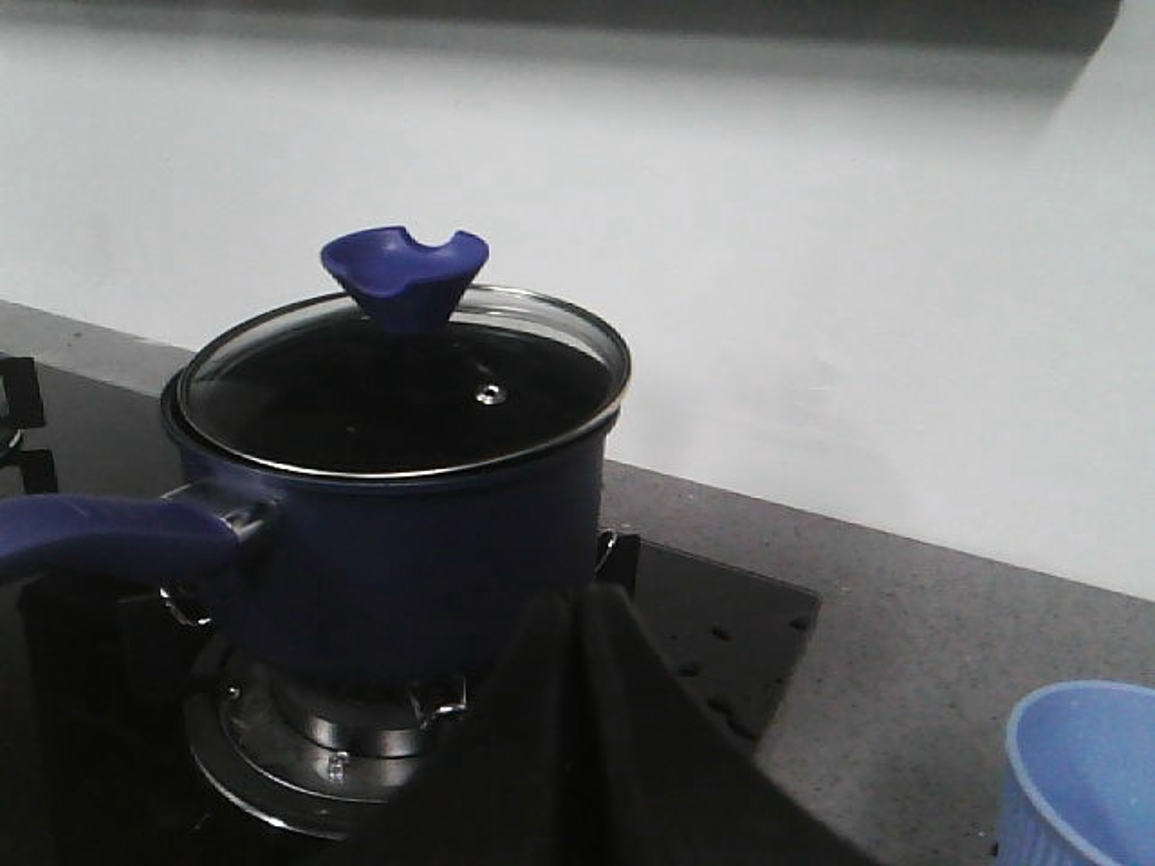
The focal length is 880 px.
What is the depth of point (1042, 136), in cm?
46.3
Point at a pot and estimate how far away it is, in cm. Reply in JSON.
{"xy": [417, 543], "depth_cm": 27.9}
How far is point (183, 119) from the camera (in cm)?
69.6
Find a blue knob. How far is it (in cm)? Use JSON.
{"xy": [406, 275], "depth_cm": 32.7}
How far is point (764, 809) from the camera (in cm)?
6.7
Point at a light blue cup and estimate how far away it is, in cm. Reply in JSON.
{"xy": [1083, 778], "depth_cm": 26.1}
